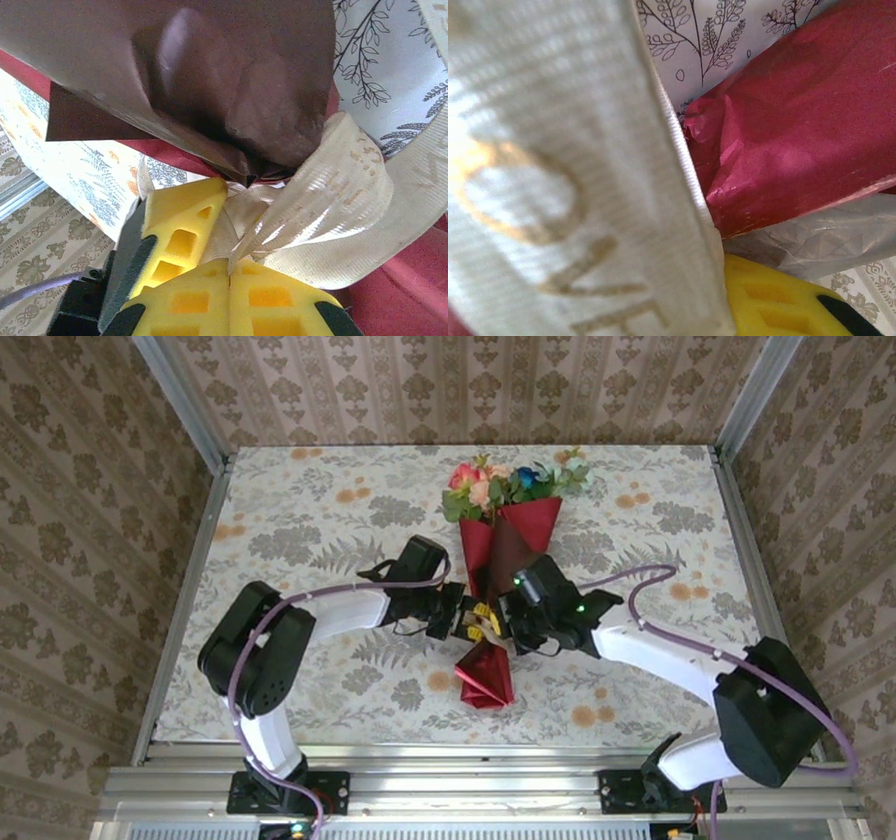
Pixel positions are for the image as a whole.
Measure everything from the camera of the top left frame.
Between the spot at (47, 202) and the spot at (156, 252), which is nearer the lens?
(a) the spot at (156, 252)
(b) the spot at (47, 202)
(a)
Between the spot at (1, 87) and the spot at (11, 255), which is nearer the lens?
(a) the spot at (1, 87)
(b) the spot at (11, 255)
(a)
Between the spot at (44, 156) and the spot at (207, 221), which is nearer the lens?
(a) the spot at (44, 156)
(b) the spot at (207, 221)
(b)
Depth estimate for the spot at (32, 197), please.
(a) 58.8 inches
(b) 28.5 inches
(b)
